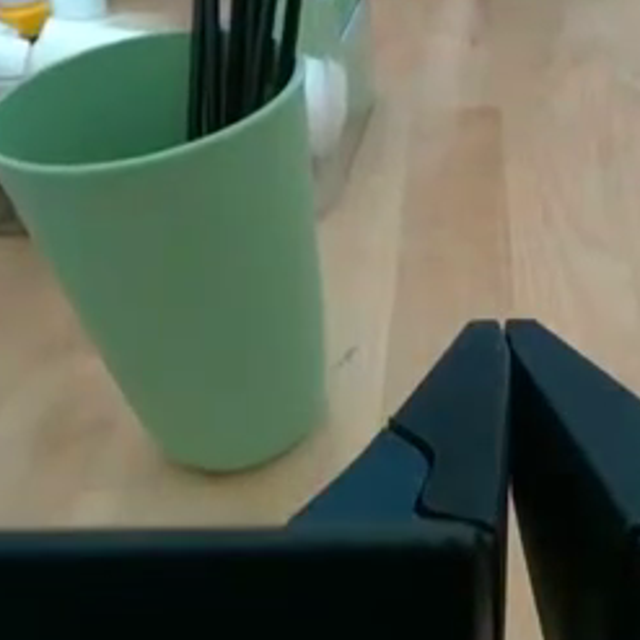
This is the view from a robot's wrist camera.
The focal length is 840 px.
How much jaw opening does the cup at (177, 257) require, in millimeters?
Close to 76 millimeters.

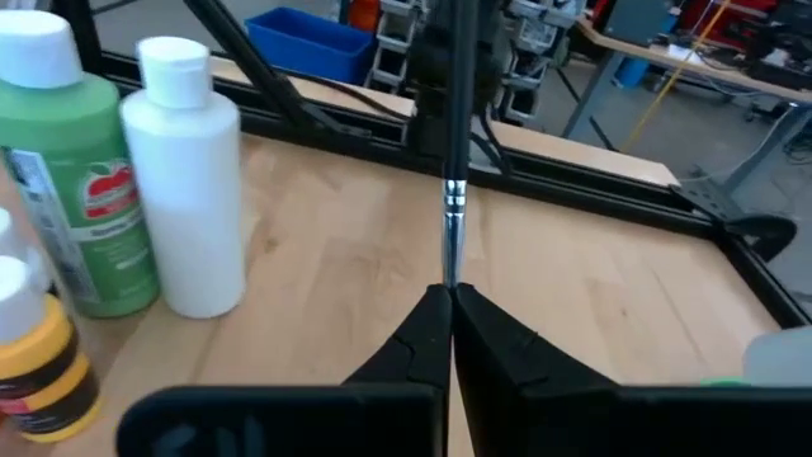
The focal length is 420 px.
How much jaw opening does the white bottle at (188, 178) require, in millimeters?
Close to 48 millimeters.

